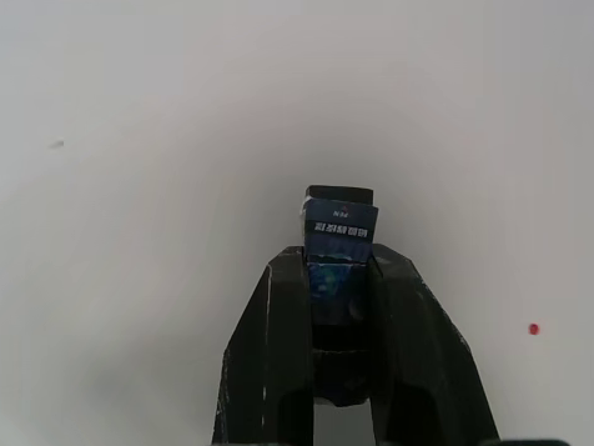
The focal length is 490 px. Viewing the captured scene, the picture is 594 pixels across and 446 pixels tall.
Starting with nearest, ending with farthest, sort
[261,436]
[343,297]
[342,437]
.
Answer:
[261,436] → [343,297] → [342,437]

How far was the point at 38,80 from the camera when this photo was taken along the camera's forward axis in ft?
0.414

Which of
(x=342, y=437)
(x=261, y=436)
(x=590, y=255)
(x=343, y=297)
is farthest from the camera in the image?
(x=590, y=255)

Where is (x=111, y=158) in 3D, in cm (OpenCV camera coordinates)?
(-4.9, -1.7, 13.0)

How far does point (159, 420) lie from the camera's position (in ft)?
0.428

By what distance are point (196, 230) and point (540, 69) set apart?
0.123m

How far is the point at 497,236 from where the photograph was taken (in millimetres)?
155

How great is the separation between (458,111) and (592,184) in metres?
0.055

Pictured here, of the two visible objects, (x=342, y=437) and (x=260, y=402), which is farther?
(x=342, y=437)

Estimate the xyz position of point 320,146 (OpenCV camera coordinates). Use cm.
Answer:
(0.7, -2.2, 14.3)

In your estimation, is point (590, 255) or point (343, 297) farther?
point (590, 255)

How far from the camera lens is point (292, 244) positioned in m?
0.141

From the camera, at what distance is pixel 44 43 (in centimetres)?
12.7

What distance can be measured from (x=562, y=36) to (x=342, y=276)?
11.9 cm

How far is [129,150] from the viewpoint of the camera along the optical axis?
0.131 metres

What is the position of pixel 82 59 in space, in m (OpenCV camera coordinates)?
(-0.056, -0.043, 0.129)

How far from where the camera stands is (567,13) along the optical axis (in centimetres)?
16.4

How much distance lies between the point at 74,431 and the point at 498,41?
6.65 inches

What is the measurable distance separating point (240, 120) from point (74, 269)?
0.059 m

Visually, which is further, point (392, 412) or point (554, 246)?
point (554, 246)

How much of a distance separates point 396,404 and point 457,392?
11 mm

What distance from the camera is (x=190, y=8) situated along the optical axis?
0.443 feet

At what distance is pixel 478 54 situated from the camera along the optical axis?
0.510ft
